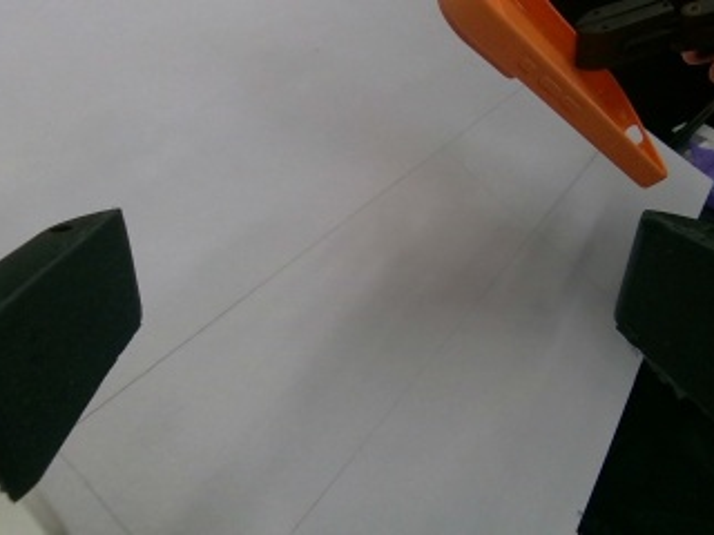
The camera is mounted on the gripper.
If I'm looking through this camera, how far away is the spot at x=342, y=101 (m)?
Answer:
0.35 m
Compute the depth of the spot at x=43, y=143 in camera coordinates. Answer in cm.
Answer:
24 cm
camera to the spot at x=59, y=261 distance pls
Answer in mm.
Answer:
67 mm
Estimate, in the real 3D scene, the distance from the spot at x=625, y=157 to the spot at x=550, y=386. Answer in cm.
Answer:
14 cm
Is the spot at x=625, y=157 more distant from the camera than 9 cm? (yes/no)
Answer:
yes
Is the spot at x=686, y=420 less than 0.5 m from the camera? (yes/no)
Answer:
yes
